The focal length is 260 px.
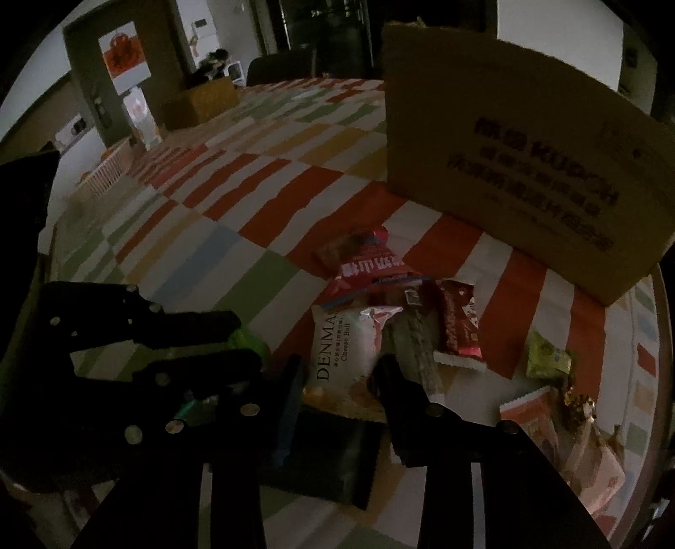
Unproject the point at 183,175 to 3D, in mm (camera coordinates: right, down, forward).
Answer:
(-243, -178, 318)

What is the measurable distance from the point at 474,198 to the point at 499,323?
92 millimetres

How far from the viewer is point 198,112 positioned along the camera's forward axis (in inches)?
18.49

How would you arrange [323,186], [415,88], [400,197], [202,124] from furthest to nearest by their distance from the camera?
[202,124] > [323,186] > [400,197] > [415,88]

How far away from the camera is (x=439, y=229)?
191 mm

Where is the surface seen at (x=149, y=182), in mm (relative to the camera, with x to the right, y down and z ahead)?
(-340, -193, 340)

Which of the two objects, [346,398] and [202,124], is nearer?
[346,398]

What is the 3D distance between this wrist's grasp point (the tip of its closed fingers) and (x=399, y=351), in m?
0.030

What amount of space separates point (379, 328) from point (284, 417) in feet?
0.200

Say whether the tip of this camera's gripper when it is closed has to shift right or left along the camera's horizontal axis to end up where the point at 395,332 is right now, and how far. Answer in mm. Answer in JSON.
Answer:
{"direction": "right", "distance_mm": 28}

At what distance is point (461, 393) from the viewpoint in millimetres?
126

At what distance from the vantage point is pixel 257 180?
26.2 cm

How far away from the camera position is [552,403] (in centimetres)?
10.4

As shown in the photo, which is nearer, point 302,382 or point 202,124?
point 302,382

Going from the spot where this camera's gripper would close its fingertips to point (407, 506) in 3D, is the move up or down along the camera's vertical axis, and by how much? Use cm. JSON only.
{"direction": "down", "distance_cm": 7.5}

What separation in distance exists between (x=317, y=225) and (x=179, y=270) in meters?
0.133

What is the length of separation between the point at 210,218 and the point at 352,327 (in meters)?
0.208

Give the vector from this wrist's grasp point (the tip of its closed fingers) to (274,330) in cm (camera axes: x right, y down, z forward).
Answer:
(-4.4, -1.1, 3.2)

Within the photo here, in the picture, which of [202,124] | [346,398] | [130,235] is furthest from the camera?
[202,124]

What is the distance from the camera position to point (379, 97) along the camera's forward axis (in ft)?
1.301

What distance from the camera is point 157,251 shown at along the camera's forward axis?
225 millimetres

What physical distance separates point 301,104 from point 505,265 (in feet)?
1.548

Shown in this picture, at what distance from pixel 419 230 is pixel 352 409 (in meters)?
0.144

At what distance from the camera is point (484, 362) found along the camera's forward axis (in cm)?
12.5

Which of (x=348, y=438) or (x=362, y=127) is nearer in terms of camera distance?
(x=348, y=438)

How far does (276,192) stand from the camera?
24.3 cm

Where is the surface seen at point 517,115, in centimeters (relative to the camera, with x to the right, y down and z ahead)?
(9.9, -9.9, 9.5)
